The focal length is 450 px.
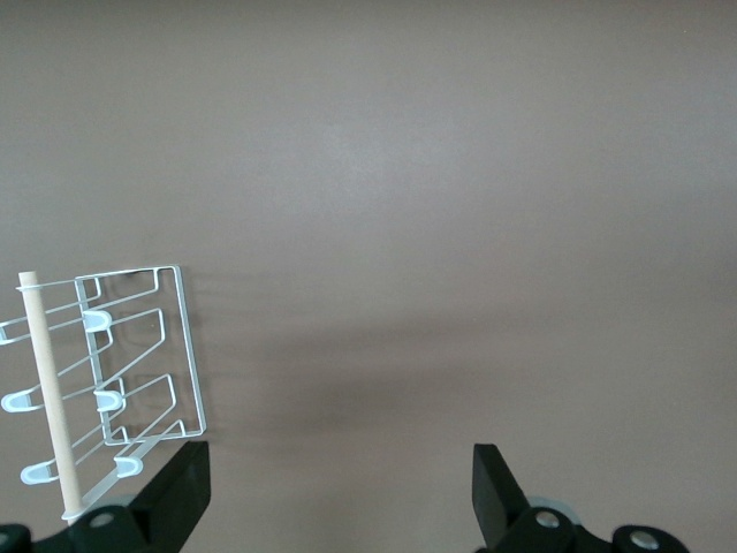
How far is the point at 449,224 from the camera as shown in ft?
1.859

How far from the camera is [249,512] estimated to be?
2.027 feet

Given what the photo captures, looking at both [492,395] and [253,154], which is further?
[492,395]

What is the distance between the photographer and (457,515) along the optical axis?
61.6 cm

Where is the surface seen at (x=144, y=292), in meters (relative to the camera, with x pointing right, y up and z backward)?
(-0.297, -0.014, -0.579)

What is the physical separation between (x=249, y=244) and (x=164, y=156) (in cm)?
15.3

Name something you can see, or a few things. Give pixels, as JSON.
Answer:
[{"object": "rack", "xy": [109, 381]}]

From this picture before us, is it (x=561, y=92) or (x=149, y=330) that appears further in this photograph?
(x=149, y=330)

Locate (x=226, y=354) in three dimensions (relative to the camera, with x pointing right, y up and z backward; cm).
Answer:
(-19.3, -9.6, -59.0)

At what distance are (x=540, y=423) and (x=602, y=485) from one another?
12.8cm

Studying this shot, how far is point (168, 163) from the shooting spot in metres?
0.559

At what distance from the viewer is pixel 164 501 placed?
117 millimetres

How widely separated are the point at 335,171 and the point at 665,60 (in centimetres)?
42.4

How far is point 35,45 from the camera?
543mm

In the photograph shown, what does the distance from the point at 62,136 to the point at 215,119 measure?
0.196 metres

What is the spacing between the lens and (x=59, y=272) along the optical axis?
0.578 m

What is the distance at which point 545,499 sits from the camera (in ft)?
1.992
